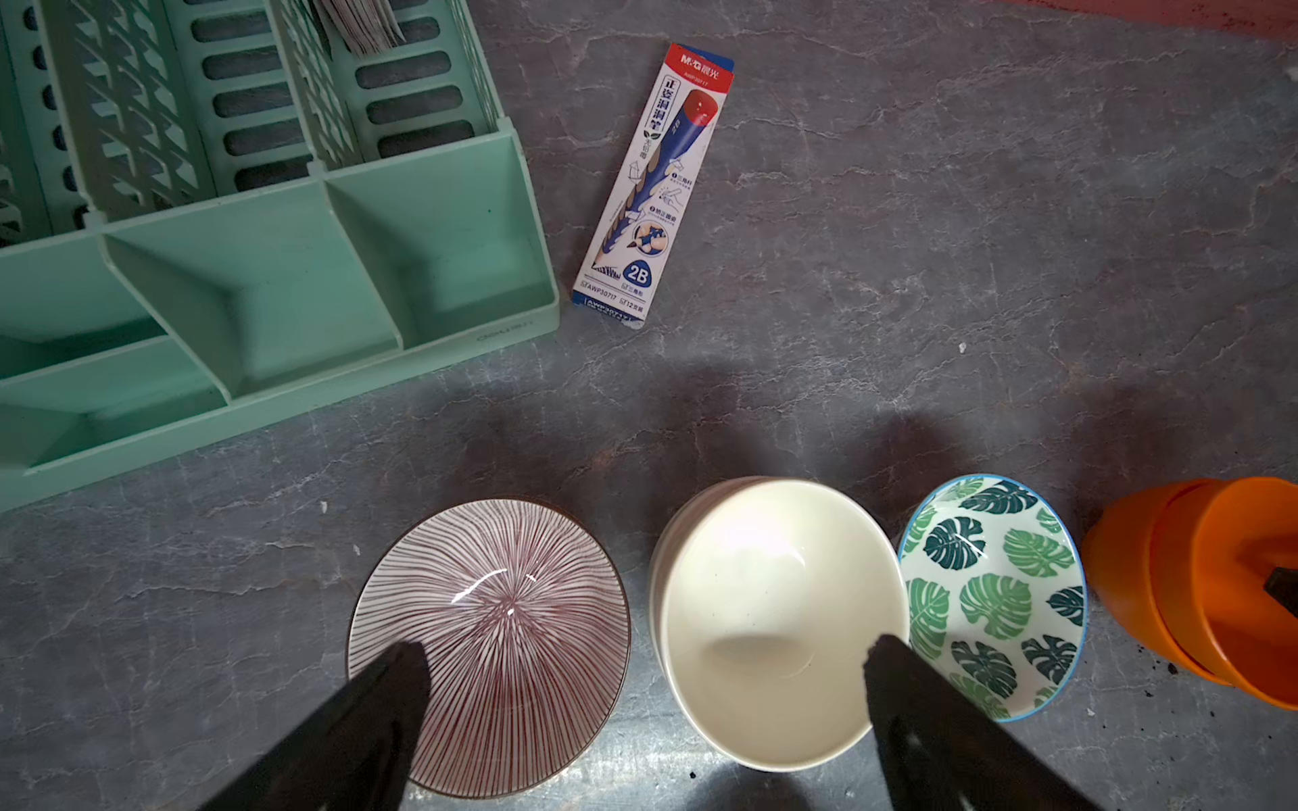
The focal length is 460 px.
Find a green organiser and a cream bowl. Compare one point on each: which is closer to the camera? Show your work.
Green organiser: at (250, 263), depth ~ 21.8 cm
Cream bowl: at (777, 593), depth ~ 24.8 cm
Depths: 21.8 < 24.8
Answer: green organiser
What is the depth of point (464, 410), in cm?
27.0
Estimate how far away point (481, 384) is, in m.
0.27
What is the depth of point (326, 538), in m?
0.25
